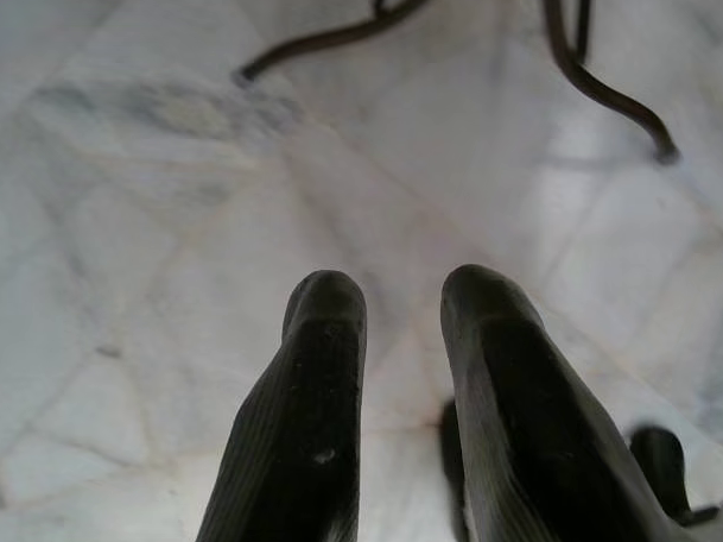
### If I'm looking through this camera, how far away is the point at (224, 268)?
About 69.2 centimetres from the camera.

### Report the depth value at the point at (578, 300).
Around 67.2 centimetres.

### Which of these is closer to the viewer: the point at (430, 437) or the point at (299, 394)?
Should be the point at (299, 394).

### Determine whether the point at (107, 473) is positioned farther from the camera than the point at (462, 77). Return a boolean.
False

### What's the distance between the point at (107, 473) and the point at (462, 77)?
The distance is about 80.9 centimetres.

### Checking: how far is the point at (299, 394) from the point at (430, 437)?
About 62.6 centimetres apart.

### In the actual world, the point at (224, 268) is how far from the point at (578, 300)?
It's about 51.0 centimetres.

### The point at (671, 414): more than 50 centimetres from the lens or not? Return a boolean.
True

